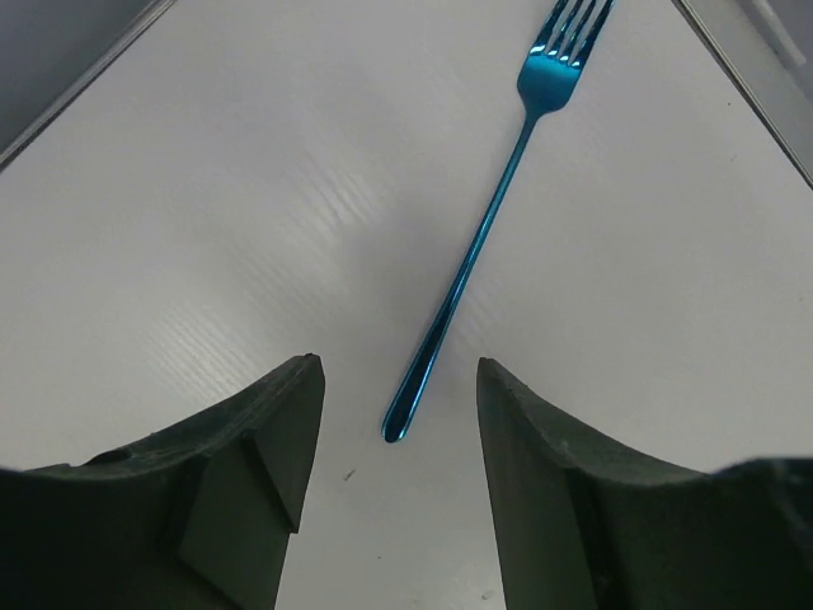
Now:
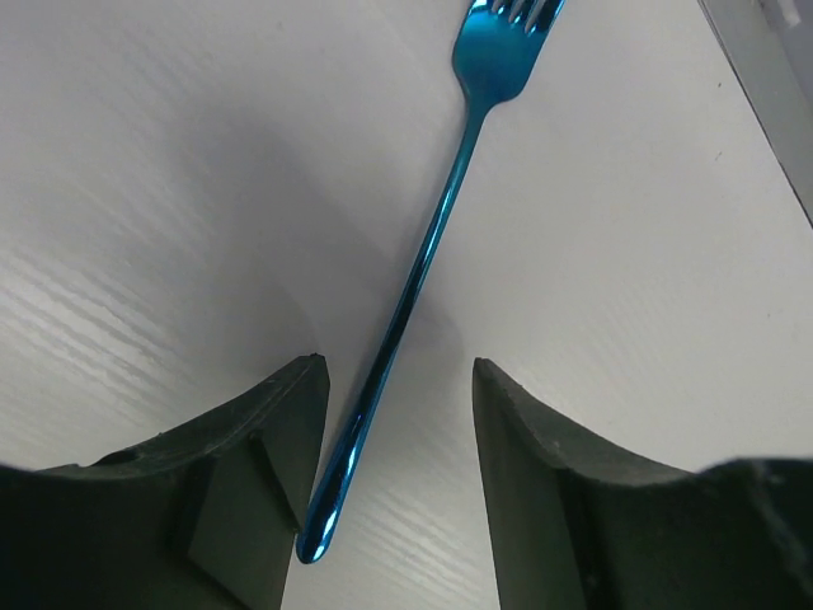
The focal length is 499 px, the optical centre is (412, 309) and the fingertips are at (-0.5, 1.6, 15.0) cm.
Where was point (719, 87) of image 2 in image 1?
[729, 105]
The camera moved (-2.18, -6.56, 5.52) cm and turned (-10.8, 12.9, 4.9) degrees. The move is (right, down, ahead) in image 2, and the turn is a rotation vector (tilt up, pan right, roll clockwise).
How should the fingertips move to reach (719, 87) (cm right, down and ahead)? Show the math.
In image 1: (729, 105)
Lens distortion: small
With the camera's turn undone = (729, 105) rotated by (10.8, -12.9, -4.9) degrees = (590, -8)
Shift in x = 590 - 719 = -129 px
Pixels from centre = 590 - 412 = 178 px
Depth = (focal length * move right - pixels from centre * move ahead) / shift = (499 * (-2.18) - 178 * 5.52) / (-129) = (-1087.82 - 982.56) / (-129) = -2070.38 / (-129) = 16.0 cm
Right of the camera ≈ 10.0 cm
Down from the camera ≈ -7.3 cm
Offset = (right, down, depth) - fingertips = (10.0, -7.3, 16.0) - (-0.5, 1.6, 15.0) = (10.5, -8.9, 1.0) cm
Between the fingers? no
